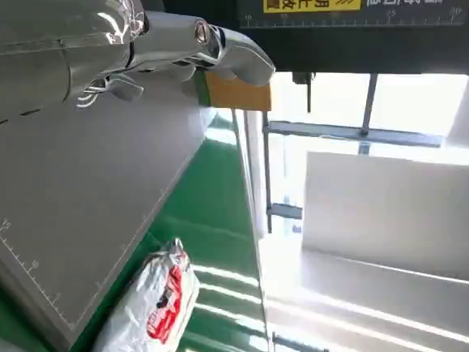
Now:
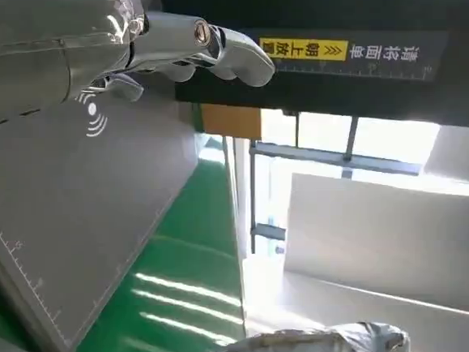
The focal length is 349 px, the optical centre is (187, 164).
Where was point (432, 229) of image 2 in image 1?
[455, 202]
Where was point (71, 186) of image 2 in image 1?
[63, 161]
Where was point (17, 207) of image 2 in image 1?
[1, 183]
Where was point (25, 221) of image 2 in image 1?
[11, 198]
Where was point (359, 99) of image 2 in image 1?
[377, 52]
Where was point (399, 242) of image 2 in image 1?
[420, 216]
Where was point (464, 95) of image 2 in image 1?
out of view
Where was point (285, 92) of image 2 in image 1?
[295, 52]
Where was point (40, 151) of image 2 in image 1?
[24, 122]
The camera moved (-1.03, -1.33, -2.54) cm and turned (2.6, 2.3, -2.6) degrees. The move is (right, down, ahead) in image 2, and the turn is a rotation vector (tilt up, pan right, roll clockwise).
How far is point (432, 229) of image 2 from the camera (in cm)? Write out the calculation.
Match in image 1: (455, 202)
Lens distortion: small
With the camera's turn undone = (455, 202) rotated by (-2.6, -2.3, 2.6) degrees = (433, 228)
Disparity in x = 433 - 432 = 1 px, too small to triangulate
Depth ≈ 312.3 cm
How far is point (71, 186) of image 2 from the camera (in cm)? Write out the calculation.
Match in image 1: (63, 161)
Lens distortion: small
With the camera's turn undone = (63, 161) rotated by (-2.6, -2.3, 2.6) degrees = (47, 171)
Disparity in x = 47 - 71 = -24 px
Pixels from centre = 47 - 187 = -140 px
Depth = (focal length * move right - pixels from centre * move ahead) / disparity = (349 * (-1.03) - (-140) * (-2.54)) / (-24) = (-359.47 - 355.6) / (-24) = -715.07 / (-24) = 29.8 cm
